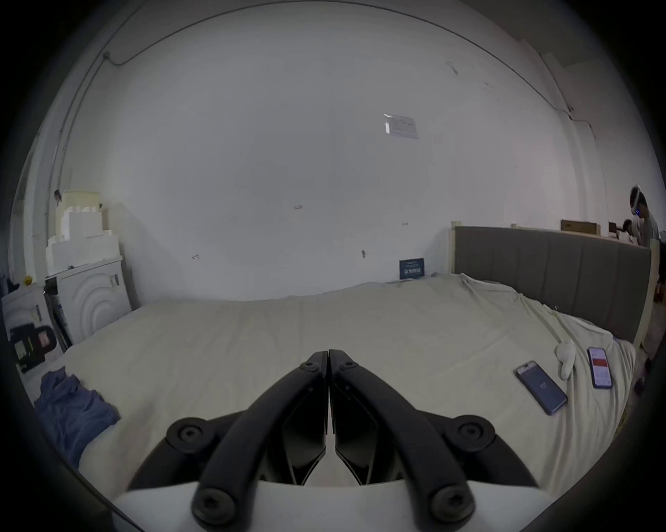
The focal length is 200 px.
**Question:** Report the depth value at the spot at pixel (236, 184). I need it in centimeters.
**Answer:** I'd estimate 93.8 centimeters.

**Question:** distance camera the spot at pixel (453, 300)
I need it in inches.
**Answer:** Somewhere near 27.8 inches.

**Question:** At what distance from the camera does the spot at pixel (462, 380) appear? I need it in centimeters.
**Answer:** Estimated at 32.2 centimeters.

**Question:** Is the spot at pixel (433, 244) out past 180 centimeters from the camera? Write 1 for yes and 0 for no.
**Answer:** 0

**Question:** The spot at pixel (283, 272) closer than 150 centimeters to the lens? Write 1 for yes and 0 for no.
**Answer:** 1

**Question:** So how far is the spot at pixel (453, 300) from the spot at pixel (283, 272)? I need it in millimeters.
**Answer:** Around 849 millimeters.

